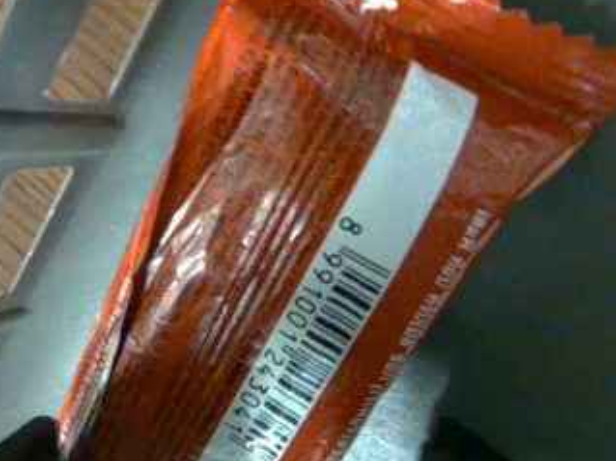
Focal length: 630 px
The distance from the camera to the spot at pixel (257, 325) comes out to 83 mm.
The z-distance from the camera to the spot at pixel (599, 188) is 87 mm.
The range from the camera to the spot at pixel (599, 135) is 86 mm.
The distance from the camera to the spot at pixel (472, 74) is 76 mm.
